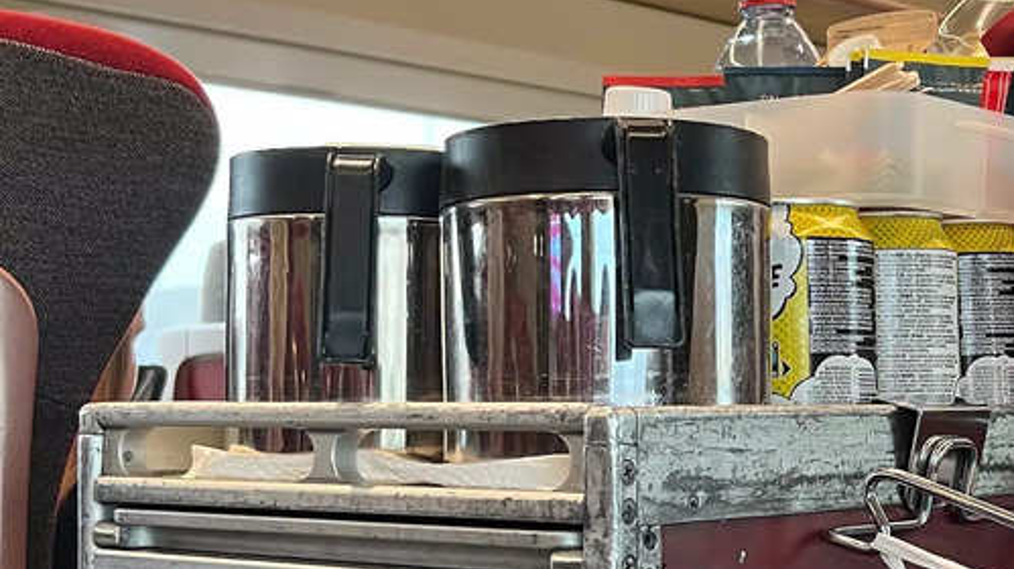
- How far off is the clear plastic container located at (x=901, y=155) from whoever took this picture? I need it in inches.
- The depth is 61.1 in.
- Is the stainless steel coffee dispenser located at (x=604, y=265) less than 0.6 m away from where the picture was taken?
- no
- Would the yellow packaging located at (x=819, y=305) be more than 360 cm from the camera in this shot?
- no
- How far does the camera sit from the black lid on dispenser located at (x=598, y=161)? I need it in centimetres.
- Approximately 135.8 cm.
